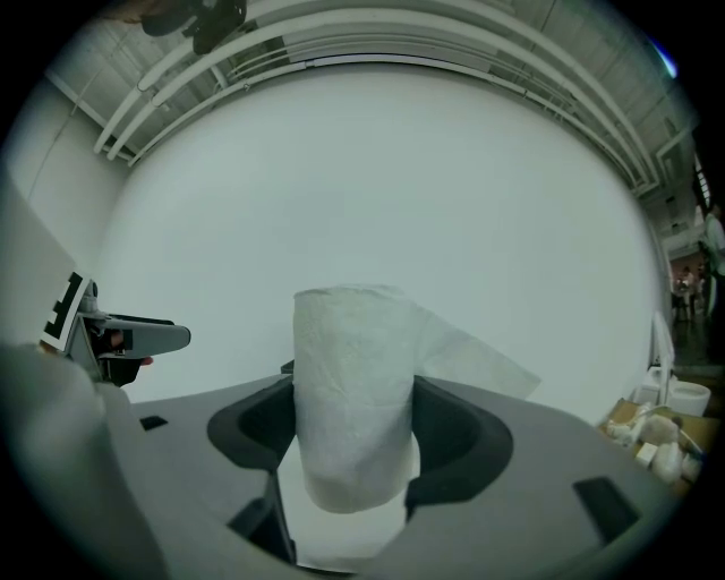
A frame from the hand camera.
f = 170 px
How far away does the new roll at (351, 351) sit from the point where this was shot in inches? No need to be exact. Approximately 4 inches.
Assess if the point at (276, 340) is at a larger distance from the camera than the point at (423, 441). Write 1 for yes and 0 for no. 1
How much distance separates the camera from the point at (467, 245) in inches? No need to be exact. Looks like 13 inches.
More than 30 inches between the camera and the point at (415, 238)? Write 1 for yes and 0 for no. 0
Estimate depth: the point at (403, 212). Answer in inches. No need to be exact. Its depth is about 14 inches.
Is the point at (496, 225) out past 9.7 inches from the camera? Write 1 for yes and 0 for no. 1
